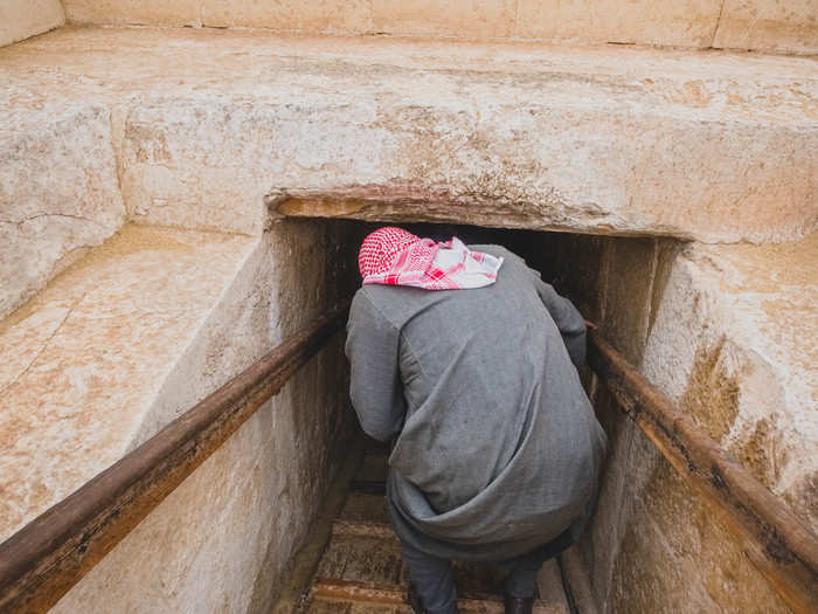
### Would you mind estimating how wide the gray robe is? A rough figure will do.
Approx. 0.6 m

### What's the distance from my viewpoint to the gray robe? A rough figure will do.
Approx. 1.3 m

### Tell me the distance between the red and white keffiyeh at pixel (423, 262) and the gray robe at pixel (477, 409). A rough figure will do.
Approx. 0.3 m

